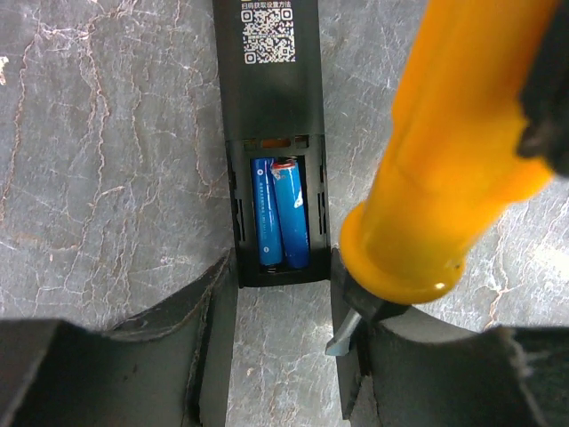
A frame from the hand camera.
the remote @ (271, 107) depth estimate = 13.1 cm
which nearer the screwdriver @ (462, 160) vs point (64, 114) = The screwdriver @ (462, 160)
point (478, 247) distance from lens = 15.6 cm
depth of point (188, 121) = 14.4 cm
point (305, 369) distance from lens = 16.1 cm
